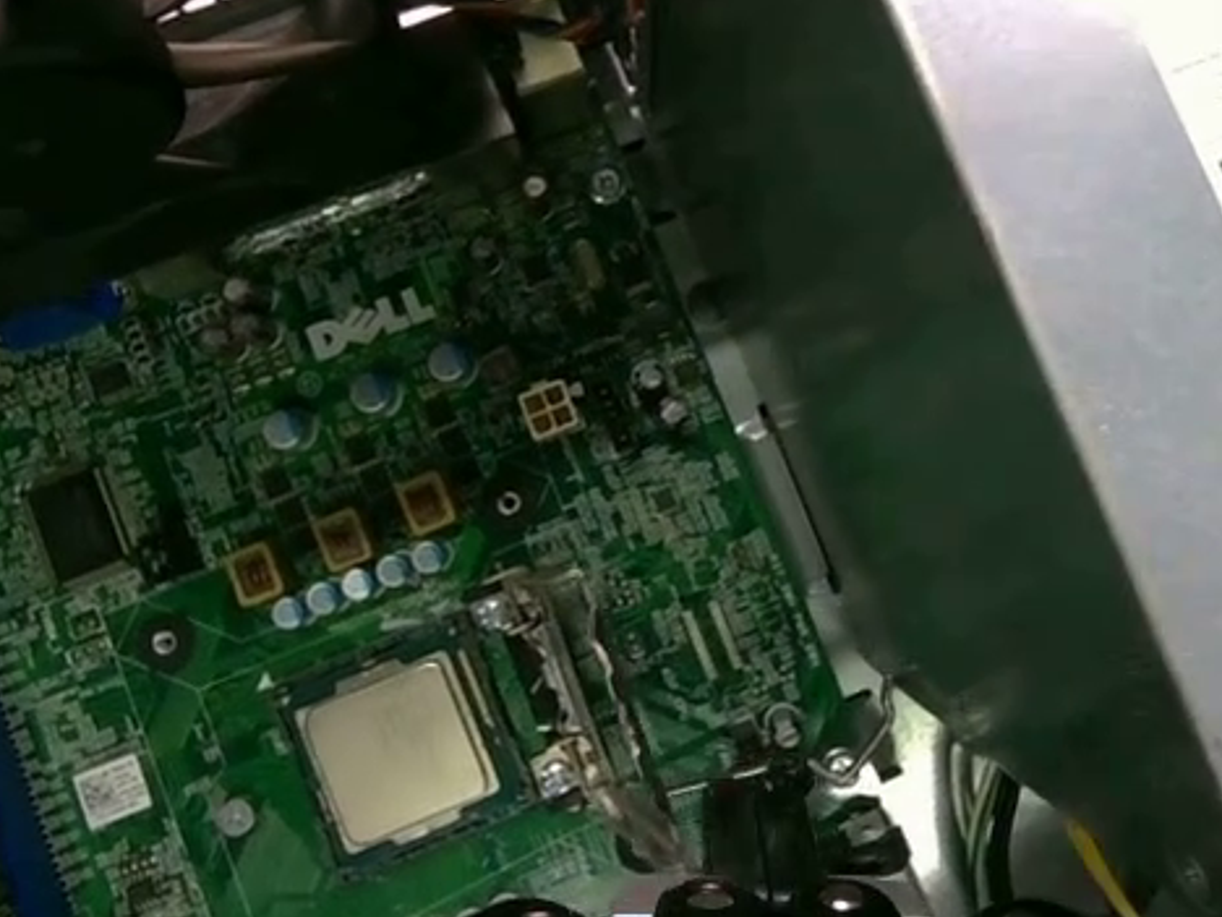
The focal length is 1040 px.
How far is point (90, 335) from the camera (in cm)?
21.6
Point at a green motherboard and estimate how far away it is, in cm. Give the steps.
Pixel: (369, 560)
Edge pixels: (7, 726), (745, 455)
Span in pixels = √((745 − 7)² + (726 − 455)²) = 786 px
Real span ≈ 16.0 cm
Distance = focal length × real span ÷ span in pixels = 1040 × 16.0 ÷ 786 = 21.2 cm
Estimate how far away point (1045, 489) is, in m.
0.090
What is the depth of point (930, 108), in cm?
8.3
